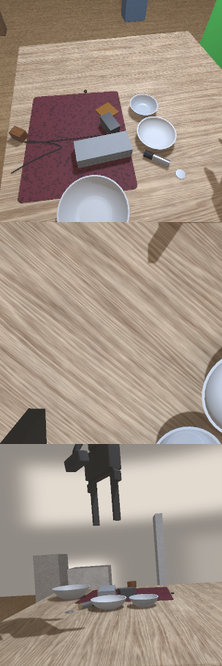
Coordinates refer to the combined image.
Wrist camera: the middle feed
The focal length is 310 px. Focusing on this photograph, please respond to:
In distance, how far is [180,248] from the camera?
321 mm

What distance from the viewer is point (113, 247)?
32.7 centimetres

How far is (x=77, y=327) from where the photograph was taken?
351 millimetres

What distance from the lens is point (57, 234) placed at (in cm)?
33.0

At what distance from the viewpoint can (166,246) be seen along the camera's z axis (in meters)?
0.322

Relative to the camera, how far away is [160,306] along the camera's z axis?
33.7 centimetres

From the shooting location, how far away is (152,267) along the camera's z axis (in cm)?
32.8

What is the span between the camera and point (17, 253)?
33.8 centimetres
